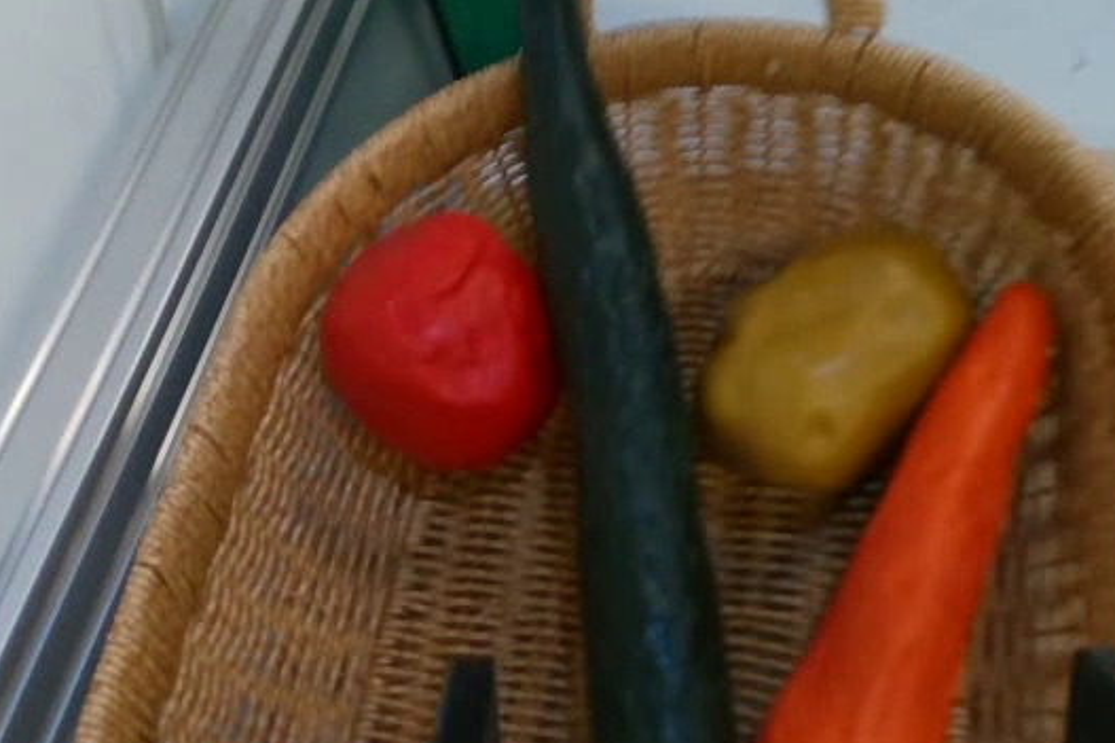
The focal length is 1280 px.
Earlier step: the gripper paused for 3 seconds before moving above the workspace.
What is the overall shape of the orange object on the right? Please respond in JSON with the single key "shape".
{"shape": "long and tapered"}

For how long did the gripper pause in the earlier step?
3 seconds.

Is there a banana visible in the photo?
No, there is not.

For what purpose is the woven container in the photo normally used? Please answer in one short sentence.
It is normally used for holding and carrying items.

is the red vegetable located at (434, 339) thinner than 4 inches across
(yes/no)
Yes.

